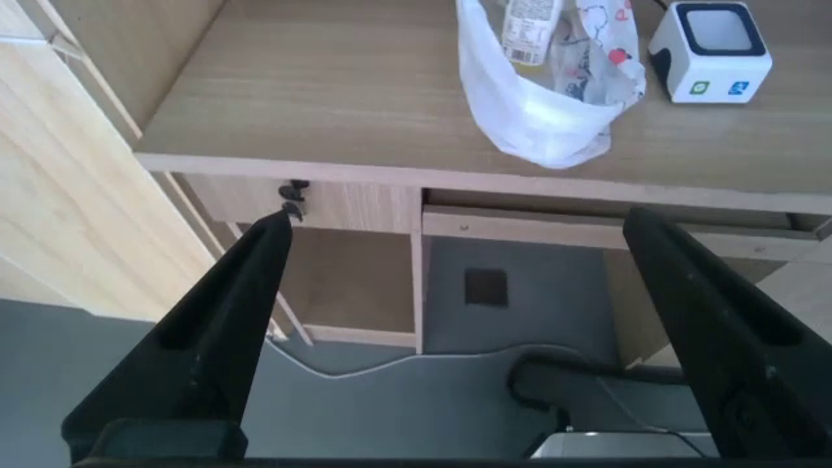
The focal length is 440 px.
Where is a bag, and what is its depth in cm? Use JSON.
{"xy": [544, 118], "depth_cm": 38.3}
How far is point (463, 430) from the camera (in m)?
0.968
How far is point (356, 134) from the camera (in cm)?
47.5
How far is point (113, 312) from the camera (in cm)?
100.7
